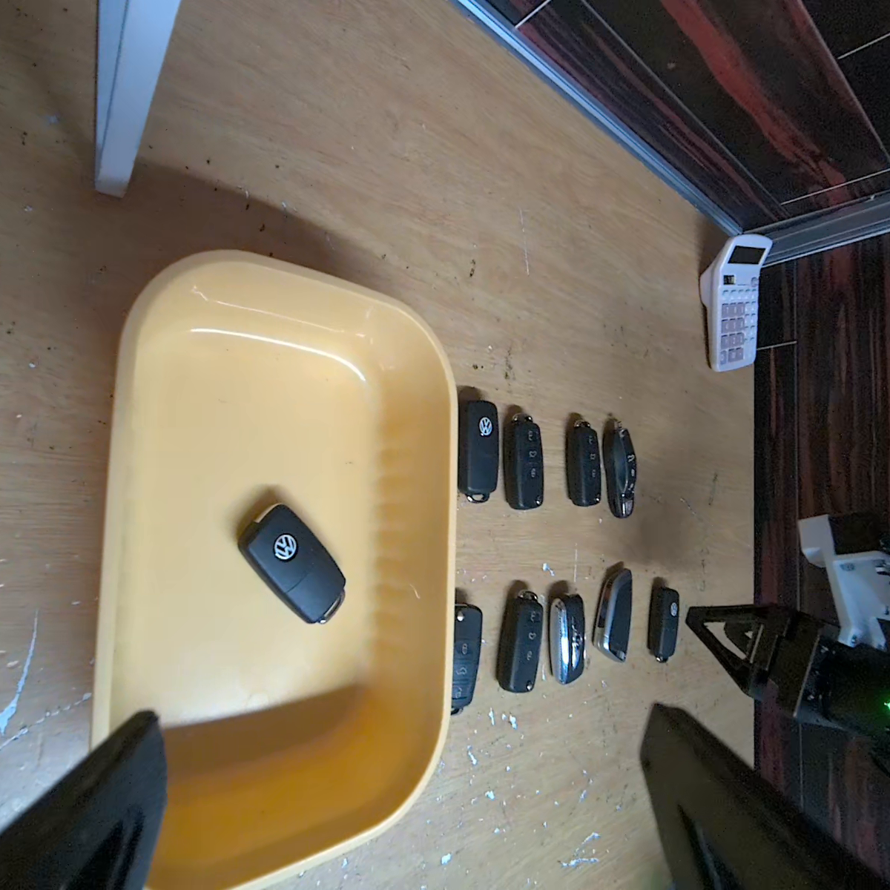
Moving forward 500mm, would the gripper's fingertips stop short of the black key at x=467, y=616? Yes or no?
no
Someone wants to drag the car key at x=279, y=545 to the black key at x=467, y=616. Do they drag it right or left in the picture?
right
